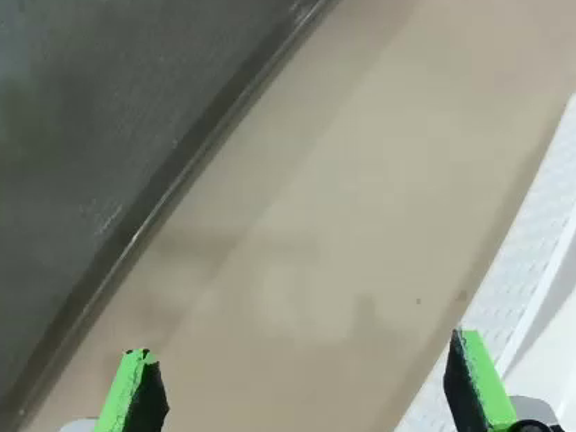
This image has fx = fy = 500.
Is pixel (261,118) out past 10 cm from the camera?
Yep.

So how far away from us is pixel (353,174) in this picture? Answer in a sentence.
I'd estimate 26 cm.

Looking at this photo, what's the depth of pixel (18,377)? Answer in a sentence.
It's about 22 cm away.

